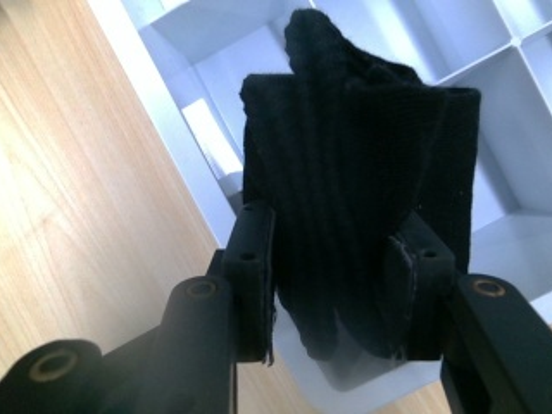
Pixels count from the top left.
Question: Quick check: how far is the folded black ribbed cloth located at (357, 181) from point (532, 225)?
Answer: 4.7 inches

Question: Depth check: is point (375, 264) in front of point (532, 225) from the camera's point of view?
Answer: yes

Question: From where this photo was taken, how far away is point (249, 259)?
Answer: 3.0 inches

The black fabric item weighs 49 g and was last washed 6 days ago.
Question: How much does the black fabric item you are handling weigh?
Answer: 49 g.

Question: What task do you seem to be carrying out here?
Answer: I seem to be picking up a black fabric item from a compartmented tray or putting it into one.

Question: Which one's nearer, point (233, 25) or the folded black ribbed cloth located at (357, 181)?
Answer: the folded black ribbed cloth located at (357, 181)

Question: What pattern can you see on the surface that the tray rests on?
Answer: A light wood grain.

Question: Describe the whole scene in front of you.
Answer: My two dark gripper fingers are around a bunched or folded piece of black fabric. Beneath it is a pale tray divided into compartments, resting on a light wood-grain surface.

